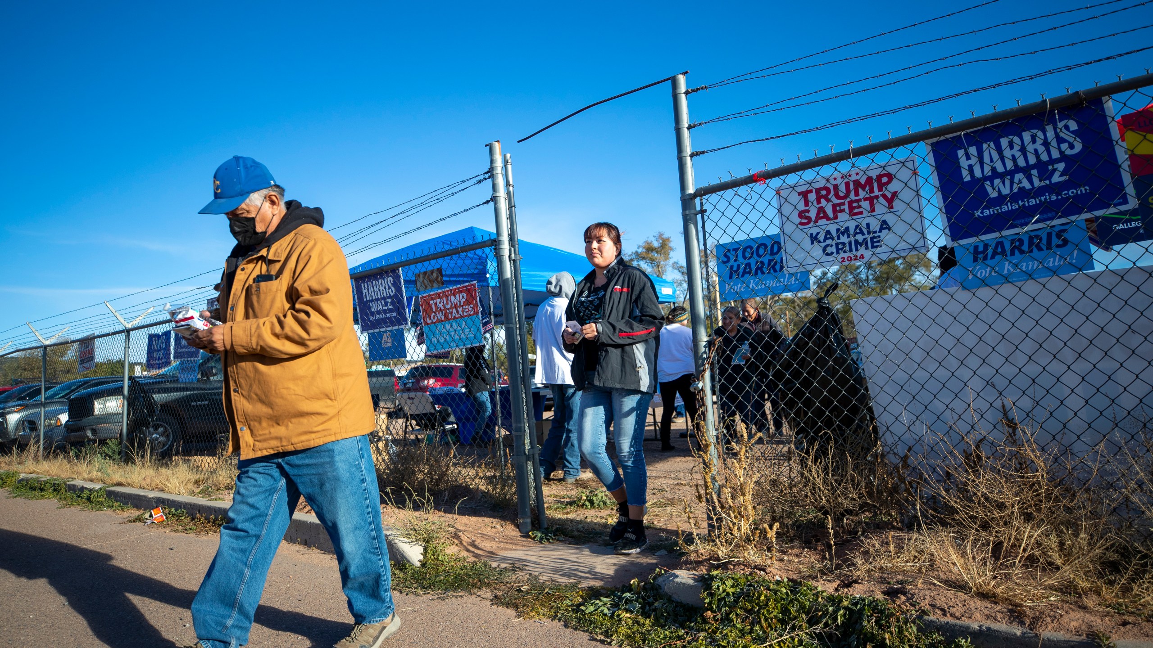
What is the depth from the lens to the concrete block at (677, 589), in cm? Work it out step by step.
Opposite edges: (657, 578), (702, 591)
Physical span across the line of sight ≈ 20.3 cm
Span in the image = sqrt((702 - 657)^2 + (591 - 578)^2) = 47 px
Focal length ≈ 690 px
Distance = focal length * physical span / span in the image = 690 * 20.3 / 47 = 298.0 cm
